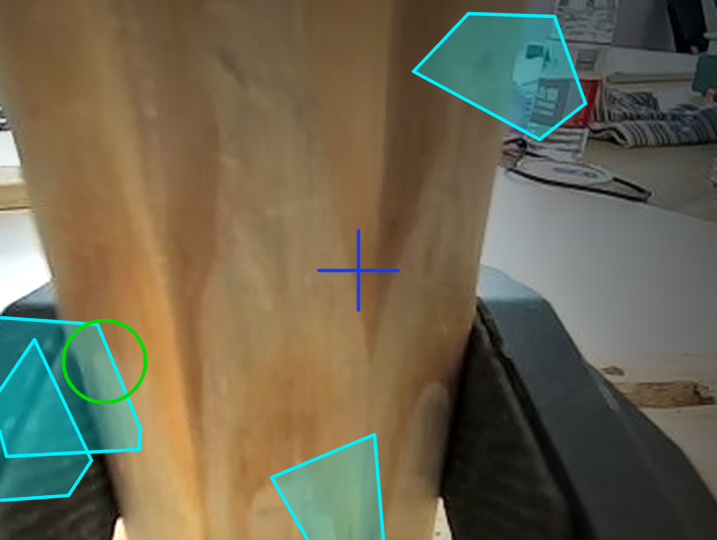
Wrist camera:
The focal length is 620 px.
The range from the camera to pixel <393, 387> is 3 inches.
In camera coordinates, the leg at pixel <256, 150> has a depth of 2 inches.
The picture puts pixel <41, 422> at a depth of 2 inches.
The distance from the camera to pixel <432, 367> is 3 inches.
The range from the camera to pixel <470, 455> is 3 inches.
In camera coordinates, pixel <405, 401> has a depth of 3 inches.
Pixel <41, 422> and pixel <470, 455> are 2 inches apart.
